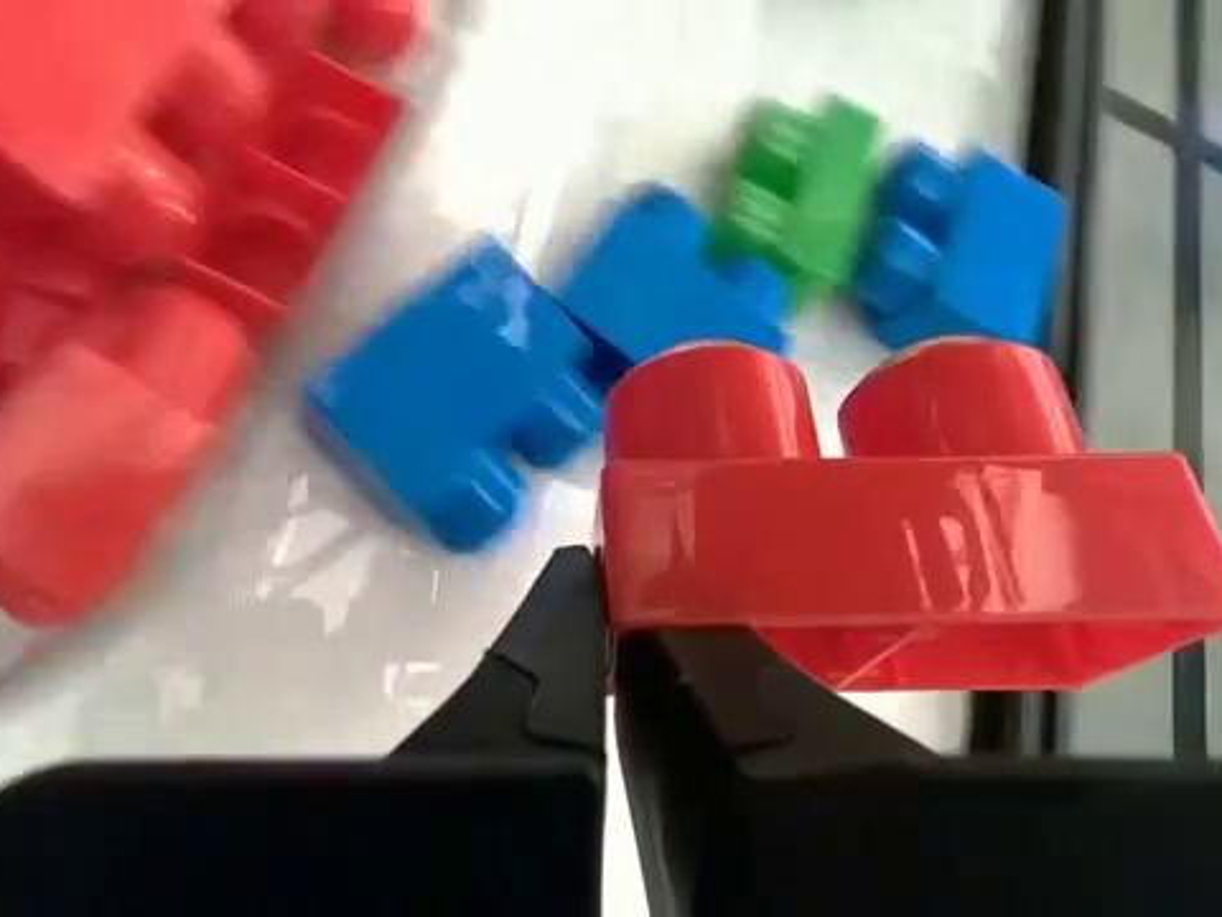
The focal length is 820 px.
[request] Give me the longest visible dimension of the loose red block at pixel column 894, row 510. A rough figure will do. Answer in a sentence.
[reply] The physical length of the loose red block at pixel column 894, row 510 comes to roughly 7 cm.
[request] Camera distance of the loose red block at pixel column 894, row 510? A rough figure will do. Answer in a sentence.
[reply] Looking through the camera, the loose red block at pixel column 894, row 510 is about 9 cm away.
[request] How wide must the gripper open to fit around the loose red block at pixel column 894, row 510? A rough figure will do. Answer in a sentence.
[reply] The loose red block at pixel column 894, row 510 is roughly 4 cm across.
